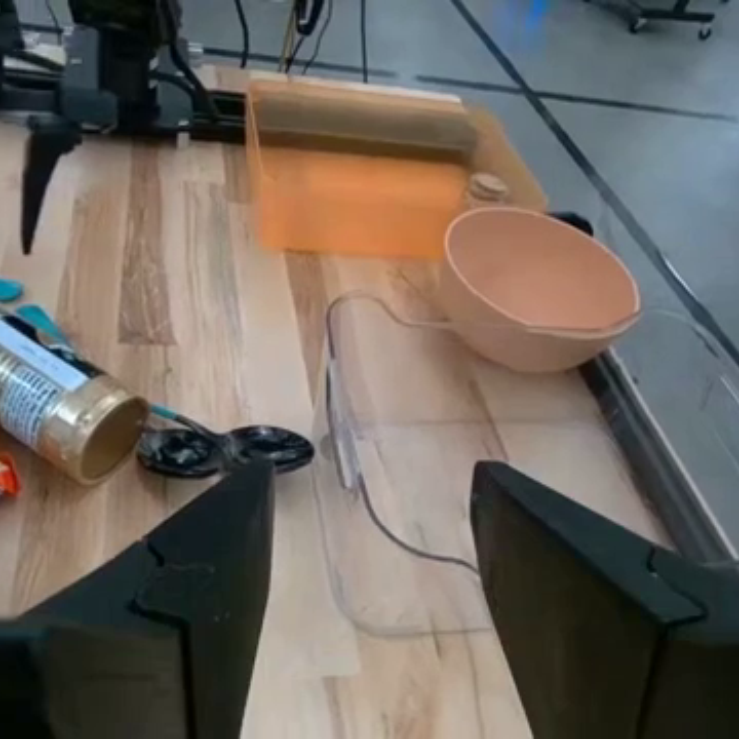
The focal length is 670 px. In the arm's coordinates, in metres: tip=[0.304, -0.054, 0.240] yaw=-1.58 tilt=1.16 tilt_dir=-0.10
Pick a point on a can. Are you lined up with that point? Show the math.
Can: at (58, 403)
Going straight down, the gripper lands: below the picture
Gap right in the picture ≈ -0.111 m
Gap up in the picture ≈ 0.178 m
Picture right, in the arm's axes = (cos(yaw), sin(yaw)) = (cos(-1.58), sin(-1.58)) = (-0.009, -1.000)
Picture up, in the arm's axes = (-sin(yaw), cos(yaw)) = (1.000, -0.009)
Move = gap right · picture right + gap up · picture up = -0.111 · (-0.009, -1.000) + 0.178 · (1.000, -0.009) = (0.179, 0.109) m
Target = tip + move = (0.304, -0.054) + (0.179, 0.109) = (0.483, 0.055) m
Distance to move = √(0.179² + 0.109²) = 0.210 m
Lined up (within 0.02 m)? 0.210 ≥ 0.02, so no
